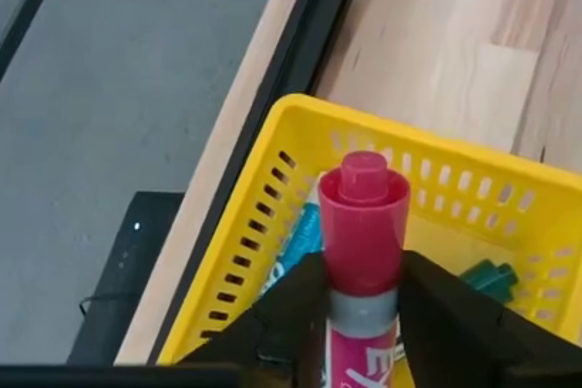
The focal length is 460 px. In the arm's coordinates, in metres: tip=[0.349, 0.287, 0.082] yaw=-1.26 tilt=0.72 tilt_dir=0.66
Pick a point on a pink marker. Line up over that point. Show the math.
Pink marker: at (360, 296)
Where the gripper would land: (365, 275)
Error right in the image ≈ 0.000 m
Error up in the image ≈ -0.005 m
Image right, in the arm's axes = (cos(yaw), sin(yaw)) = (cos(-1.26), sin(-1.26)) = (0.306, -0.952)
Image up, in the arm's axes = (-sin(yaw), cos(yaw)) = (0.952, 0.306)
Move = error right · image right + error up · image up = 0.000 · (0.306, -0.952) + (-0.005) · (0.952, 0.306) = (-0.005, -0.002) m
Goal = tip + move = (0.349, 0.287) + (-0.005, -0.002) = (0.344, 0.285) m
Distance to move = √((-0.005)² + (-0.002)²) = 0.005 m
Lined up to begin with (within 0.02 m)? 0.005 < 0.02, so yes
